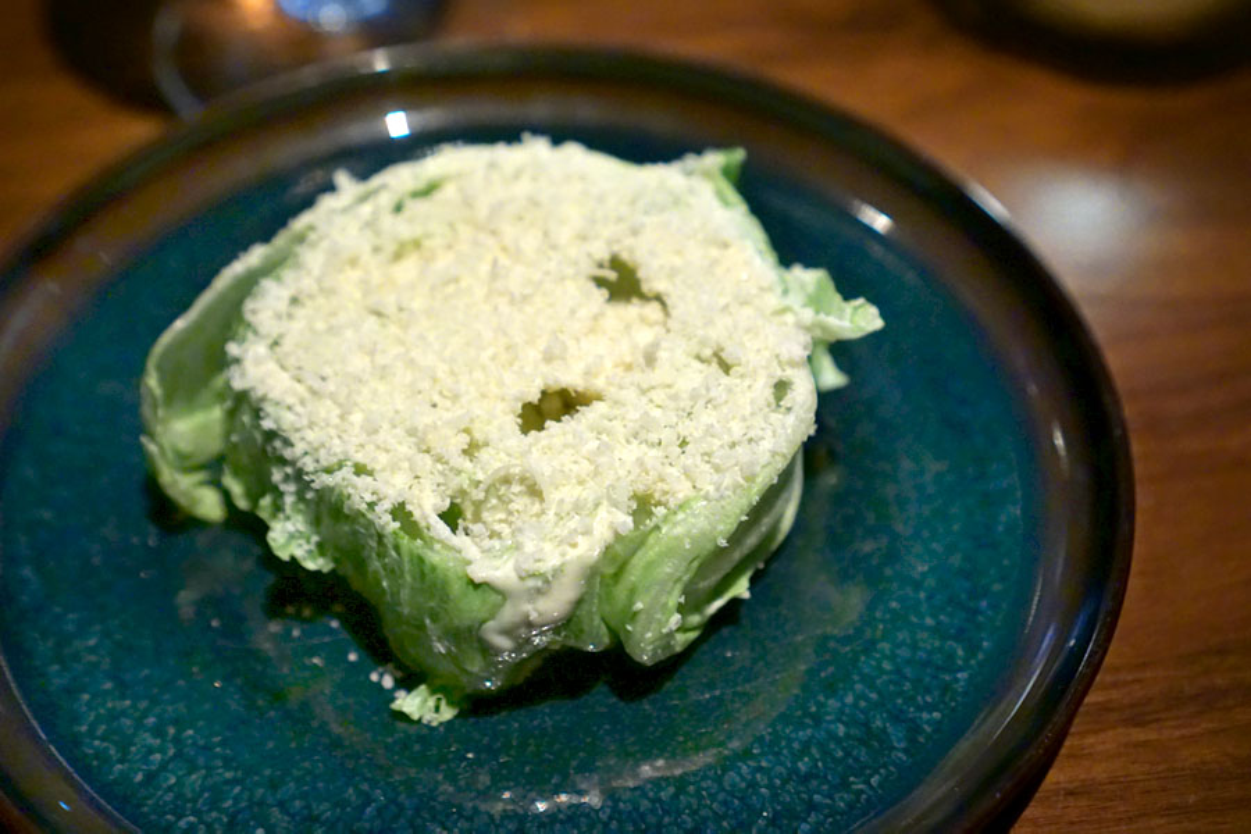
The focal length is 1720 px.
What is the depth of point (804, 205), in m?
0.365
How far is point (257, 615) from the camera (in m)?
0.315
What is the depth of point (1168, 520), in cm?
34.0
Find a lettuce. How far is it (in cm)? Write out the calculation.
Pixel: (419, 562)
Edges: (152, 467), (780, 534)
Apparent size = sqrt((780 - 152)**2 + (534 - 467)**2) = 632 px
Real size ~ 11.1 cm
Depth = focal length * real size / apparent size = 1720 * 11.1 / 632 = 30.2 cm
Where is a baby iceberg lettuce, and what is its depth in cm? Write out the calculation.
Pixel: (509, 399)
Edges: (142, 416), (837, 382)
Apparent size = sqrt((837 - 142)**2 + (416 - 382)**2) = 696 px
Real size ~ 12.6 cm
Depth = focal length * real size / apparent size = 1720 * 12.6 / 696 = 31.1 cm
